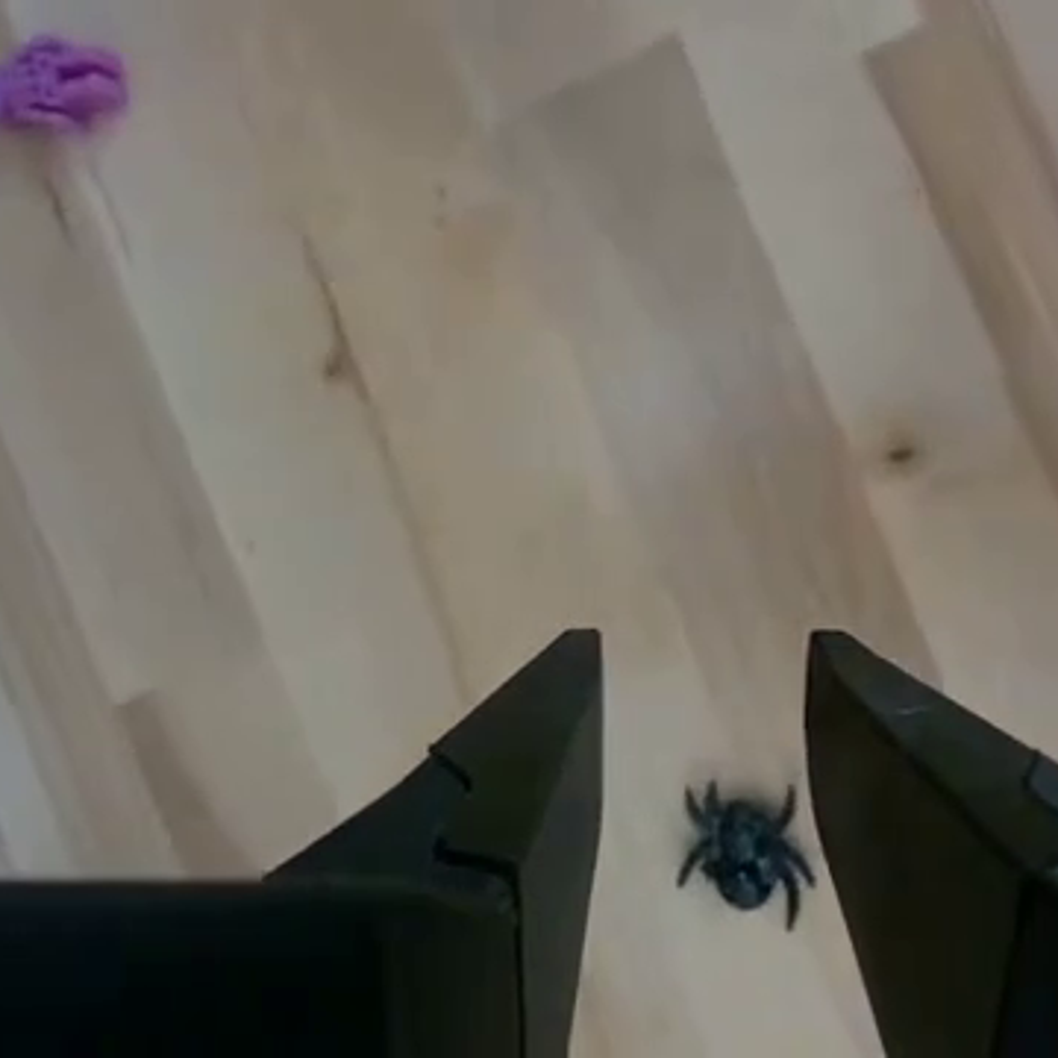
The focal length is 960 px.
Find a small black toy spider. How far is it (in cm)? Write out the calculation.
Pixel: (745, 853)
Endpoints: (690, 850), (805, 859)
Size in the image = √((805 - 690)² + (859 - 850)²) = 115 px
Physical size ≈ 2.3 cm
Depth = focal length × physical size / size in the image = 960 × 2.3 / 115 = 19.2 cm
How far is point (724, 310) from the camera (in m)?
0.188
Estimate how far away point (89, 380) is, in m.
0.217
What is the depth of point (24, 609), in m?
0.226
